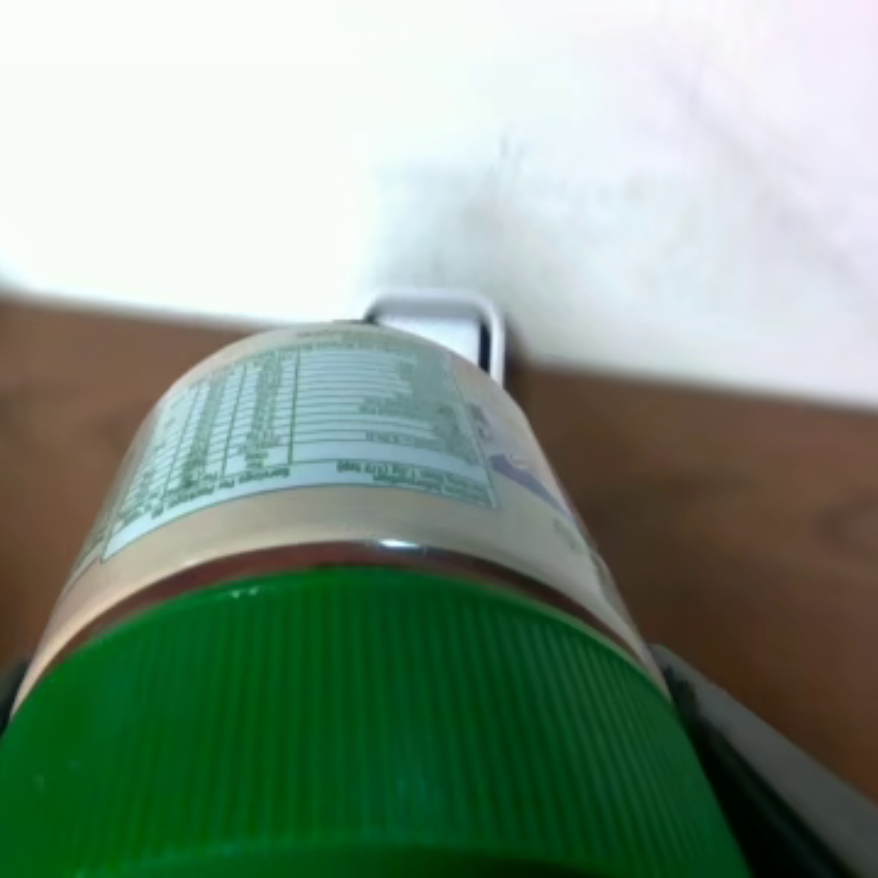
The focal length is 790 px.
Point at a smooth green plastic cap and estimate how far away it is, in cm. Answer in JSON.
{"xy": [340, 720], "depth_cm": 5.3}
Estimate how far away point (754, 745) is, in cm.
6.6
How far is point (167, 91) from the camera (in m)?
0.419
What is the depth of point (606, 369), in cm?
52.6
